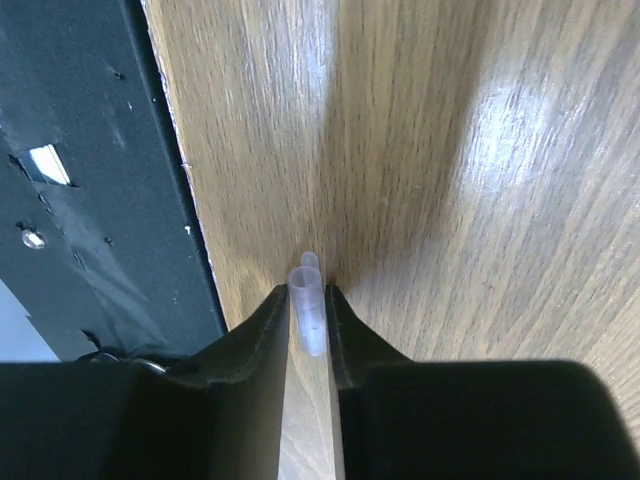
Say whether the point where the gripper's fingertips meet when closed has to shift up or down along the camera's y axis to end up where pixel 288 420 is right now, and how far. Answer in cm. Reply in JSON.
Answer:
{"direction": "down", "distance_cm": 8.8}

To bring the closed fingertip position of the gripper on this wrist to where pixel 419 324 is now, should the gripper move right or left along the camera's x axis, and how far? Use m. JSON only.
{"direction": "right", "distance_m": 0.043}

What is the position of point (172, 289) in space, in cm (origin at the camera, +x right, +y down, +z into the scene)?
(-6.7, 2.1, 17.5)

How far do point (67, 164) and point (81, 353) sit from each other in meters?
0.15

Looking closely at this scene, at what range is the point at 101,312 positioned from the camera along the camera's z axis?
20.2 centimetres

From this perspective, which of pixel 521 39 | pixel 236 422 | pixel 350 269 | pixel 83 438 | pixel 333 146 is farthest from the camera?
pixel 350 269

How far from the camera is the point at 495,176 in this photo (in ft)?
0.34

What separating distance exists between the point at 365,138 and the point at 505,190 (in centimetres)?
4.0

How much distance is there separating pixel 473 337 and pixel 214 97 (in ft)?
0.40

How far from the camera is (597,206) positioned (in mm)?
102

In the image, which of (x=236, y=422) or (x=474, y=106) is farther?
(x=474, y=106)

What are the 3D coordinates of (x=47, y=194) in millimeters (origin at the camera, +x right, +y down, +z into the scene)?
(-107, -19, 151)

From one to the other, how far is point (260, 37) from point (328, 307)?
0.08 m

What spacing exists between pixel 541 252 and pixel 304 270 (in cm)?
7.6

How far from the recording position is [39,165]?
14.3 cm

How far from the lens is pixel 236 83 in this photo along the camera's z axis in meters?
0.10

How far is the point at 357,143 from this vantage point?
10.7 centimetres

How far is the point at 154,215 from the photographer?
0.481ft

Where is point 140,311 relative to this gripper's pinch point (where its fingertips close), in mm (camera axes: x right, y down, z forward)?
(-84, 15, 44)

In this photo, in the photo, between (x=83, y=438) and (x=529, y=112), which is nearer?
(x=83, y=438)

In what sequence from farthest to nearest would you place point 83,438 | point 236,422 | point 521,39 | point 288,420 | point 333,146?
point 288,420
point 333,146
point 521,39
point 236,422
point 83,438

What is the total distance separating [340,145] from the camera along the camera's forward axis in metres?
0.11

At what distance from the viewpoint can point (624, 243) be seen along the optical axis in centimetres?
10.7

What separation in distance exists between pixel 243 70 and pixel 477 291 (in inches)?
3.93

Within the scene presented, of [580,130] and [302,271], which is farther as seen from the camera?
[302,271]

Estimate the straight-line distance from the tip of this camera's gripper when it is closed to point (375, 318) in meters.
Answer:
0.03

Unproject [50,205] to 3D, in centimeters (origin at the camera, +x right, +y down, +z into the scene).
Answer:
(-10.9, -1.5, 15.5)
